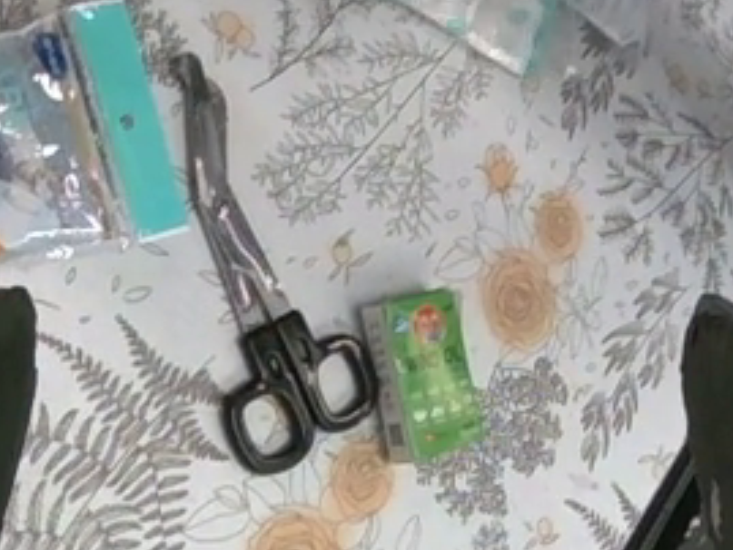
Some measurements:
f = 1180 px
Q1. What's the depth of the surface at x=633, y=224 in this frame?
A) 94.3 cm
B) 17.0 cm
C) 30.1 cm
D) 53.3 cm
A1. D

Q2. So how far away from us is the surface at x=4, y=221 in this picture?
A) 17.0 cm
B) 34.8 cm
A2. B

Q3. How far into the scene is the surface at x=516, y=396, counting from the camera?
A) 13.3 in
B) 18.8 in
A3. B

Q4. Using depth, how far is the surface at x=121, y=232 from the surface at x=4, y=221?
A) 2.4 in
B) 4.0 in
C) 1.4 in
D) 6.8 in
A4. C

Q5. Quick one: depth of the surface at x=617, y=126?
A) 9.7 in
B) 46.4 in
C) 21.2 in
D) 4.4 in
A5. C

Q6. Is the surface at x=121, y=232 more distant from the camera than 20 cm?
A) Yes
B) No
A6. A

